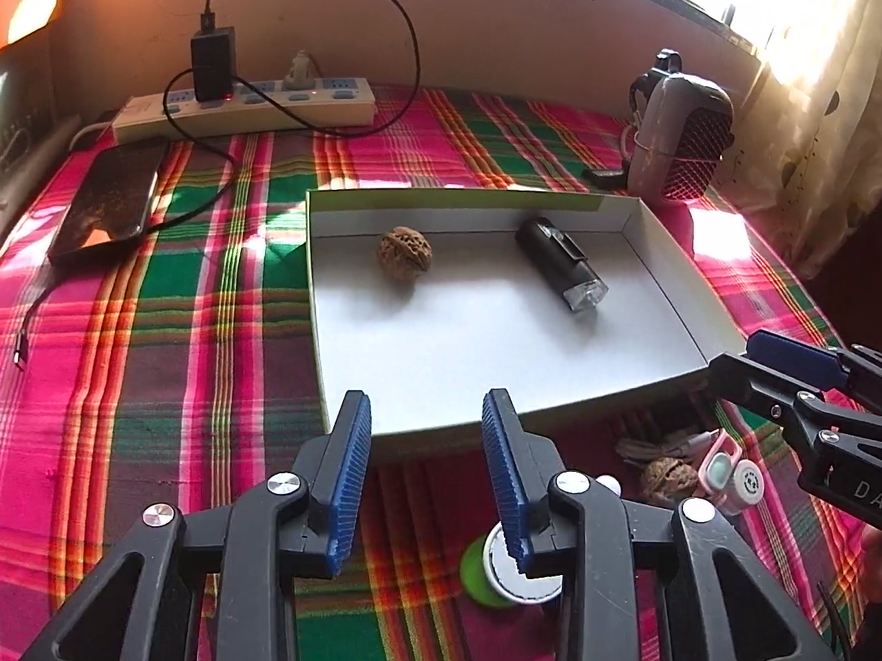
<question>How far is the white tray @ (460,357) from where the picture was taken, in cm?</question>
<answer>around 20.8 cm</answer>
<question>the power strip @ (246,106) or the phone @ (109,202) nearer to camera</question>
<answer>the phone</answer>
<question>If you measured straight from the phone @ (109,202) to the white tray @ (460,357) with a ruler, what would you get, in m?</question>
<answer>around 0.259 m</answer>
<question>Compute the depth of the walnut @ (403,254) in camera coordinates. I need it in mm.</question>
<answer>around 222 mm</answer>
